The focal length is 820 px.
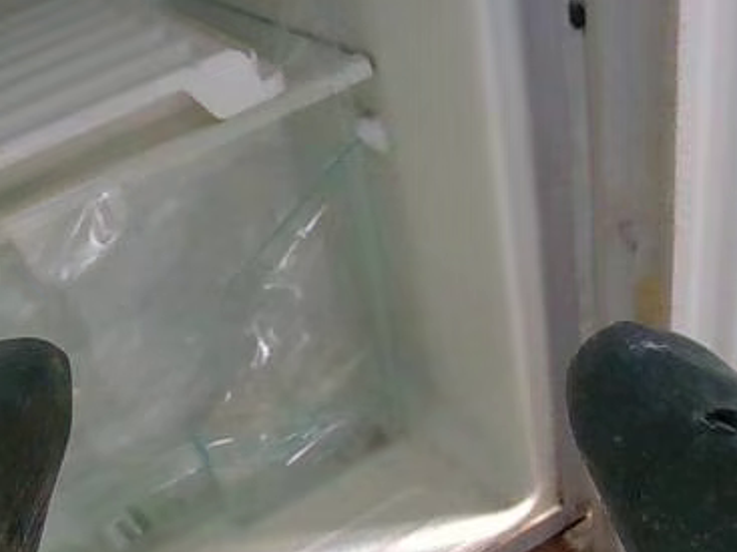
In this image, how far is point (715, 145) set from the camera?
0.679 ft

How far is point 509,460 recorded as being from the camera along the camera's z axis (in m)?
0.424

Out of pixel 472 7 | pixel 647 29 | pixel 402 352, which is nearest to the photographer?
pixel 647 29

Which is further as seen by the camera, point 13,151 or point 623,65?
point 13,151

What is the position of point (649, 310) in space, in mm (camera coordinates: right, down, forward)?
(94, 12, 289)

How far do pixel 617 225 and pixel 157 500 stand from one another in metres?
0.268

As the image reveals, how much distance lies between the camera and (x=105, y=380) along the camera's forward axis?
36.8cm

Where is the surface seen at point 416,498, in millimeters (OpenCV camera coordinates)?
(26, 121, 443)

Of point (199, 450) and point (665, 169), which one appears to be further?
point (199, 450)

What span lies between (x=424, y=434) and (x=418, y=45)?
22.9cm

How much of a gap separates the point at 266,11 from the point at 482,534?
0.289 m

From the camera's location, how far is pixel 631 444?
0.296 ft

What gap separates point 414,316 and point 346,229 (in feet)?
0.215

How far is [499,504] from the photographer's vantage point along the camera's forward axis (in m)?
0.430

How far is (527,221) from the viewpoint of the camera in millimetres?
332

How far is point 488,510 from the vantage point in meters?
0.429

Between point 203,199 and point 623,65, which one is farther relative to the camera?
point 203,199

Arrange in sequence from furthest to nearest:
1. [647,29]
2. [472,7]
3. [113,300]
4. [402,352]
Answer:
[402,352], [113,300], [472,7], [647,29]

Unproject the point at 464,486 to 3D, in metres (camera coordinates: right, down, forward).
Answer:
(0.051, 0.114, 0.443)

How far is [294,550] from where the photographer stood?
1.401 feet

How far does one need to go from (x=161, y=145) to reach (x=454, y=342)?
17.5 cm

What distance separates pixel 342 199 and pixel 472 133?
0.289ft

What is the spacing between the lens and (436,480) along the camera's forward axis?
0.450 m
